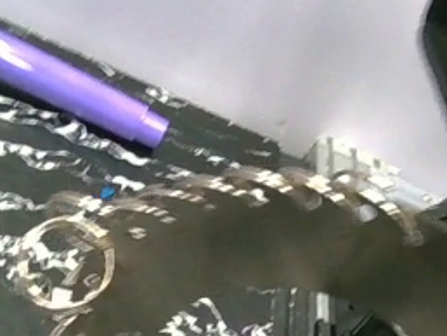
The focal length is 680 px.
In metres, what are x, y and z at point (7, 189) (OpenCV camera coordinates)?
(-0.150, 0.016, 0.474)

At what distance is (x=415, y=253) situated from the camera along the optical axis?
13.5 centimetres

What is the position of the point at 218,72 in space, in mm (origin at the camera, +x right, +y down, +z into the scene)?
(-4, -90, 673)

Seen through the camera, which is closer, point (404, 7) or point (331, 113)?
point (404, 7)

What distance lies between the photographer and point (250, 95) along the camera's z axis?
0.688 metres

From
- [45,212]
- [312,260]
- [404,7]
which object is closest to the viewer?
[312,260]

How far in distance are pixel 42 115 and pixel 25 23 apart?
0.486ft

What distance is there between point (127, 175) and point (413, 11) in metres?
0.301

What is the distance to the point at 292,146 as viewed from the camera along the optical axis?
726 millimetres

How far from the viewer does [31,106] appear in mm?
556

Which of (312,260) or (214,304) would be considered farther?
(214,304)

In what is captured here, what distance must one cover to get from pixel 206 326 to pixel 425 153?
36.6 centimetres

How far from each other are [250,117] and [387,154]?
0.501 feet

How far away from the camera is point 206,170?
1.949 ft

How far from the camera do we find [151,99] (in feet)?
2.109

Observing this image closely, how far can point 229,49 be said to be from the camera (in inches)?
25.98

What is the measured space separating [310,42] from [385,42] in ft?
0.228

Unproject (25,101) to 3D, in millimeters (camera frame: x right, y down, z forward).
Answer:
(-158, -52, 556)

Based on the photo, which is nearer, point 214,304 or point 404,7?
point 214,304

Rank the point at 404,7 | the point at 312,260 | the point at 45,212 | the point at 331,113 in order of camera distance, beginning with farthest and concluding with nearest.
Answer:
the point at 331,113 > the point at 404,7 > the point at 45,212 > the point at 312,260

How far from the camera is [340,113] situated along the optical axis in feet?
2.302

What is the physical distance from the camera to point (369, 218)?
13.6 cm

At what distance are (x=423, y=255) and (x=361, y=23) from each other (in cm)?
53.7
